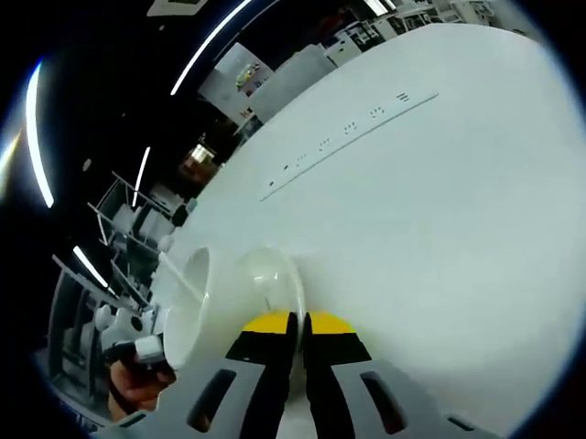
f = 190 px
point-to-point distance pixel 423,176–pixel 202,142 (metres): 5.57
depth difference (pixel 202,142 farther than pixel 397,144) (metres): 4.36
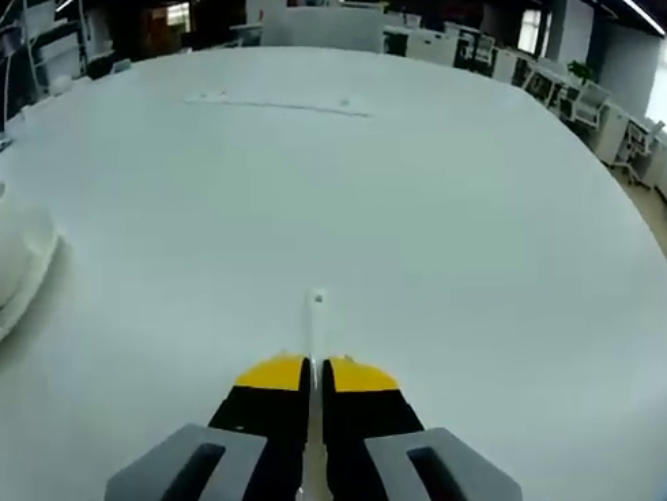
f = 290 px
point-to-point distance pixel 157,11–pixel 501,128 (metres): 5.63
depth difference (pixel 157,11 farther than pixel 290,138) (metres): 2.62
